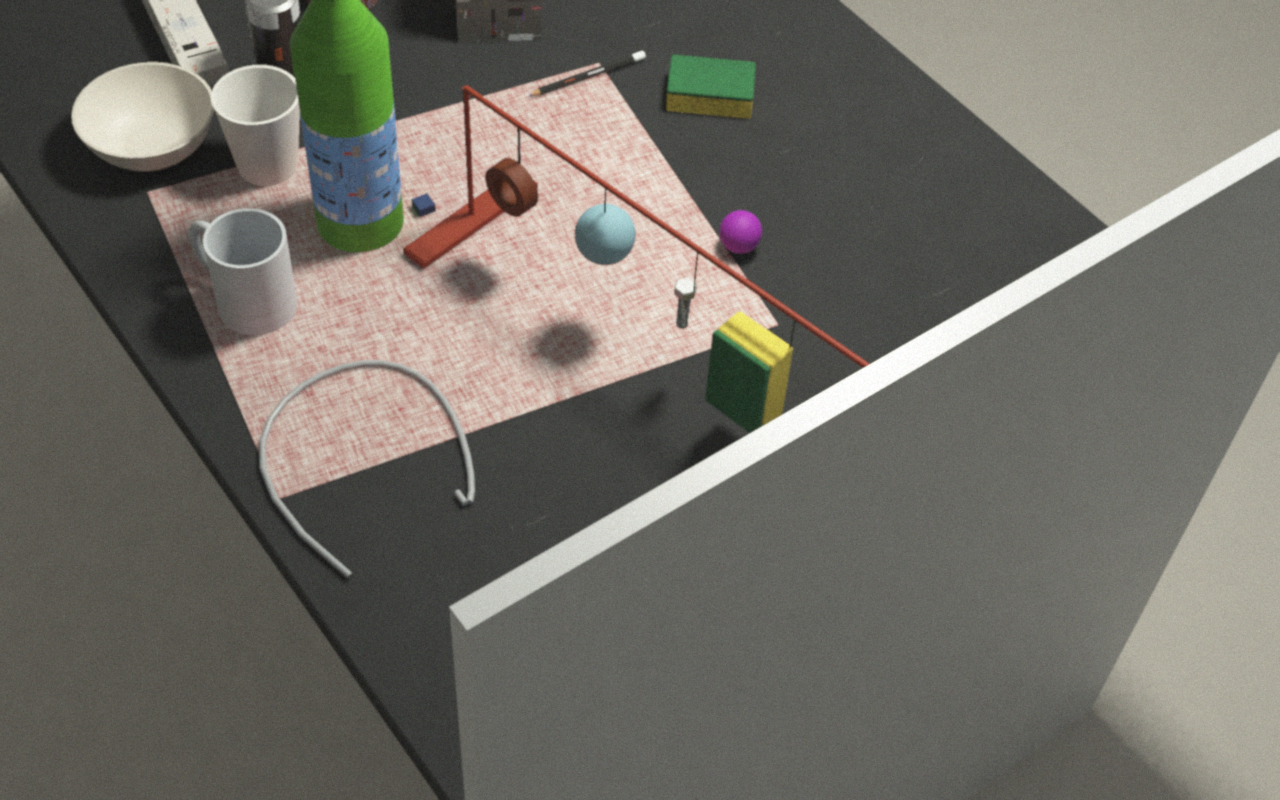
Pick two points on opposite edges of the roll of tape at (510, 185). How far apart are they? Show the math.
True size: about 5.2 cm
Endpoints: (496, 163), (527, 210)
Size in pixels = sqrt((527 - 496)^2 + (210 - 163)^2) = 56 px
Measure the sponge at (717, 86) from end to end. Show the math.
True size: about 9.2 cm
Endpoints: (668, 82), (753, 90)
Size in pixels = sqrt((753 - 668)^2 + (90 - 82)^2) = 85 px
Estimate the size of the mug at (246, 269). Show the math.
True size: about 11.9 cm
Endpoints: (230, 211), (265, 333)
Size in pixels = sqrt((265 - 230)^2 + (333 - 211)^2) = 127 px
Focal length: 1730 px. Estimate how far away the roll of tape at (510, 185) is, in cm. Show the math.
Depth = focal length * true size / size in pixels = 1730 * 5.2 / 56 = 160.6 cm
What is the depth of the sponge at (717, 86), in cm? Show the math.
Depth = focal length * true size / size in pixels = 1730 * 9.2 / 85 = 187.2 cm
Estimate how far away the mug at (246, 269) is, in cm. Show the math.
Depth = focal length * true size / size in pixels = 1730 * 11.9 / 127 = 162.1 cm
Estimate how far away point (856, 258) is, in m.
1.75
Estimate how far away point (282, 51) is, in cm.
178.5
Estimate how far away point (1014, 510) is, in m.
1.52
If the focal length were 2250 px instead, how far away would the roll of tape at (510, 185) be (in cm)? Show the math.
Depth = focal length * true size / size in pixels = 2250 * 5.2 / 56 = 208.9 cm
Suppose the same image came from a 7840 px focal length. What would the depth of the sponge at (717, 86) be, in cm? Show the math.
Depth = focal length * true size / size in pixels = 7840 * 9.2 / 85 = 848.6 cm
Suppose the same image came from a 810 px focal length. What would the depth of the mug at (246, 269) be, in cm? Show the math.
Depth = focal length * true size / size in pixels = 810 * 11.9 / 127 = 75.9 cm
